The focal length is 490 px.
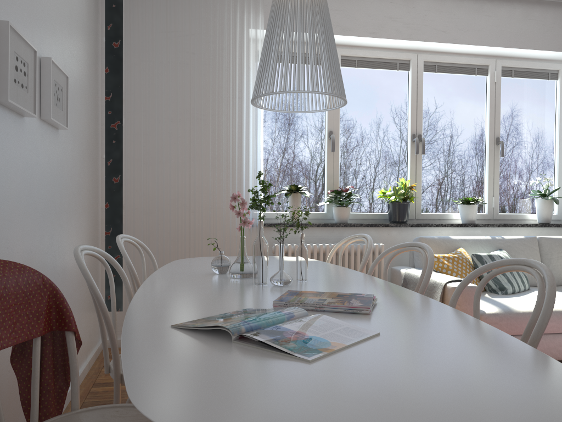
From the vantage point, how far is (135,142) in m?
3.57

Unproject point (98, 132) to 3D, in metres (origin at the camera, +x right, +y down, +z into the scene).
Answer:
(-1.31, -0.63, 3.50)

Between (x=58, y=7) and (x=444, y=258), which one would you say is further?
(x=444, y=258)

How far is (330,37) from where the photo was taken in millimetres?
1418

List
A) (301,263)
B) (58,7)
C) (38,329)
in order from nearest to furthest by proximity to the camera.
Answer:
1. (38,329)
2. (301,263)
3. (58,7)

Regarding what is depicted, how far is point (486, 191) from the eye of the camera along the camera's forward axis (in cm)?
444

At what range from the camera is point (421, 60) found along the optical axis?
428cm

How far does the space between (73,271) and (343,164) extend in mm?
2369

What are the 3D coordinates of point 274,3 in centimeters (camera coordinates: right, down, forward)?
(-2, -64, 143)

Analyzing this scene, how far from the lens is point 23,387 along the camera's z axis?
1.29 m

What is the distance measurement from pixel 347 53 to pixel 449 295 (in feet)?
7.47

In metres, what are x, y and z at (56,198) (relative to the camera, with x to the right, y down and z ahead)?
(-1.12, -0.10, 2.43)

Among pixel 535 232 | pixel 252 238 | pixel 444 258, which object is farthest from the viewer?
pixel 535 232

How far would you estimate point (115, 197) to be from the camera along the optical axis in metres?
3.65

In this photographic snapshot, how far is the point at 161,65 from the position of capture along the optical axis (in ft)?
11.8

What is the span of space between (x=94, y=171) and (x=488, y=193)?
3349 mm

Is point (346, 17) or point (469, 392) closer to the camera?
point (469, 392)

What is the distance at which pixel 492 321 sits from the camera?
295 cm

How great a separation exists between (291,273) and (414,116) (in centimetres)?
270

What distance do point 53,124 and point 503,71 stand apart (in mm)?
3891

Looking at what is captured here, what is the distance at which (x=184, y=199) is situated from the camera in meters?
3.67

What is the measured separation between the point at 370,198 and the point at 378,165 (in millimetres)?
294

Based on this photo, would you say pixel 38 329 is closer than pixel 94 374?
Yes
